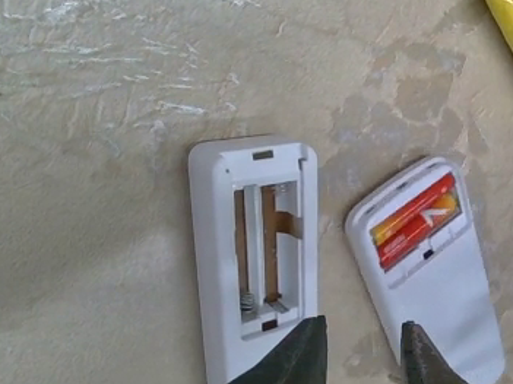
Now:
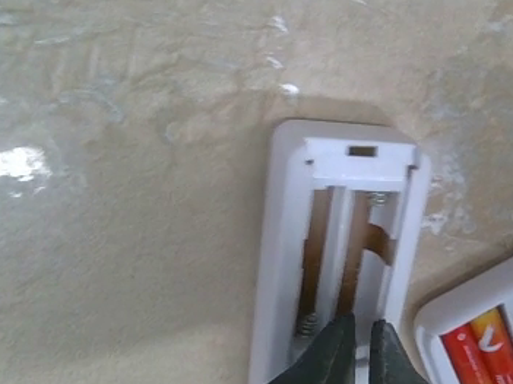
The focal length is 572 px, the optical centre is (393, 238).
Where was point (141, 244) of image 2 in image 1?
[130, 256]
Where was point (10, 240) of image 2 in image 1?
[24, 261]
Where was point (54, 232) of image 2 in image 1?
[61, 252]
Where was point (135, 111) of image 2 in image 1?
[129, 148]
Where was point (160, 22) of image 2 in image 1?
[149, 79]
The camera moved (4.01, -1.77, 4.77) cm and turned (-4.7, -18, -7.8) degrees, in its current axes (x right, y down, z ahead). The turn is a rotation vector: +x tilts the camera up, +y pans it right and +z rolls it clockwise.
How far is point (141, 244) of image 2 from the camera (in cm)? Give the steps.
Match in image 1: (130, 256)
Lens distortion: small
With the camera's turn undone = (130, 256) rotated by (4.7, 18, 7.8) degrees = (328, 188)
Parallax in x = 328 - 141 = 187 px
Pixels from centre = 328 - 393 = -65 px
Depth = (focal length × move right - pixels from centre × move ahead) / parallax = (572 × 4.01 - (-65) × 4.77) / 187 = (2293.72 - (-310.05)) / 187 = 2603.77 / 187 = 13.9 cm
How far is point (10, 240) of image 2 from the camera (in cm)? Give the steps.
Match in image 1: (24, 261)
Lens distortion: too large to triangulate
Depth by eye ≈ 12.9 cm
